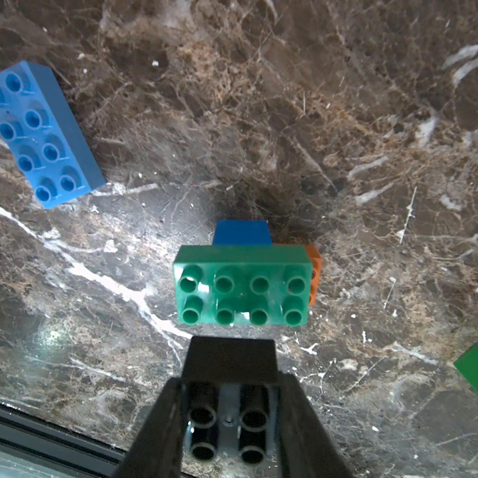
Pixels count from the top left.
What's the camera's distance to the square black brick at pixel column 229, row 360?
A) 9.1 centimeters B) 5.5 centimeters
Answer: A
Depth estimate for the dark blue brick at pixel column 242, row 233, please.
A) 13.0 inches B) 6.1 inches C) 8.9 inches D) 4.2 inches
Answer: B
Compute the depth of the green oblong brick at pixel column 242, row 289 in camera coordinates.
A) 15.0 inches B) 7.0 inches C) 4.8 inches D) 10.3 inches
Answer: C
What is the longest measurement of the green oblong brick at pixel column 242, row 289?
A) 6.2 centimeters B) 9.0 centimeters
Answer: A
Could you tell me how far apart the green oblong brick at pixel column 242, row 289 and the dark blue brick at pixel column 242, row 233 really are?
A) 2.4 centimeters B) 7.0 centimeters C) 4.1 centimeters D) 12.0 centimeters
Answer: C
